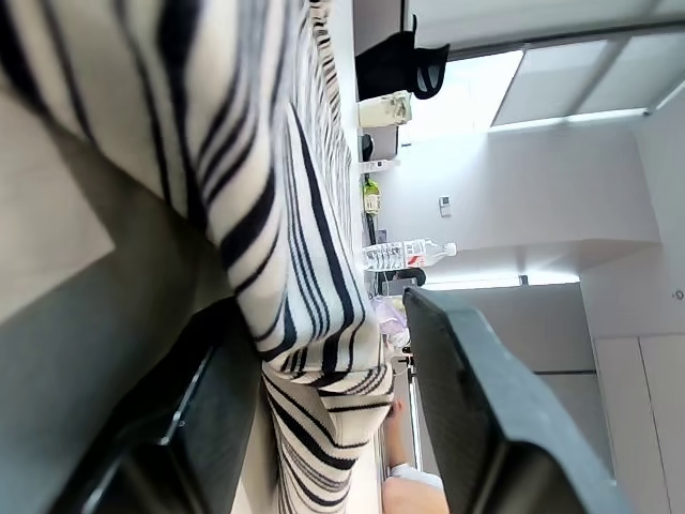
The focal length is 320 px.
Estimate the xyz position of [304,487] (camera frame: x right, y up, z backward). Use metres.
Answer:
(-0.014, -0.080, -0.123)

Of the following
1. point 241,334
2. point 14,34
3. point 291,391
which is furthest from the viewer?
point 291,391

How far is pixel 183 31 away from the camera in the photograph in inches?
1.86

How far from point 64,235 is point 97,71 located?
0.028 metres

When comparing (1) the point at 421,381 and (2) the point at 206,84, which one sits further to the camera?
(1) the point at 421,381

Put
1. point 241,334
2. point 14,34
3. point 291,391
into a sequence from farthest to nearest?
point 291,391 > point 241,334 > point 14,34

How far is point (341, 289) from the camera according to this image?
99 millimetres

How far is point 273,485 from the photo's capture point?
12.9 centimetres

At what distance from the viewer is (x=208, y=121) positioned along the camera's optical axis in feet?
0.176

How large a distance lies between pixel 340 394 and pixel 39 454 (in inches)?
2.74

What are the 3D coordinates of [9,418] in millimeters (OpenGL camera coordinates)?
(-50, -21, -47)

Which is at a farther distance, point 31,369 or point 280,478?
point 280,478

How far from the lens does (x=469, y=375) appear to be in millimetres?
59

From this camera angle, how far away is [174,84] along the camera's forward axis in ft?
0.164

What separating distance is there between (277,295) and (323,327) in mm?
23

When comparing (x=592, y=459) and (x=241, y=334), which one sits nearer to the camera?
(x=592, y=459)

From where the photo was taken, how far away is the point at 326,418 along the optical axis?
0.350 ft

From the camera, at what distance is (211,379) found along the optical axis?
0.199 ft

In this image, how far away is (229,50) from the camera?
0.050m

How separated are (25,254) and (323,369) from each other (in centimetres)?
6.5

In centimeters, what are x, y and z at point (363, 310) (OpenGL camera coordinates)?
(0.7, -1.1, -10.1)
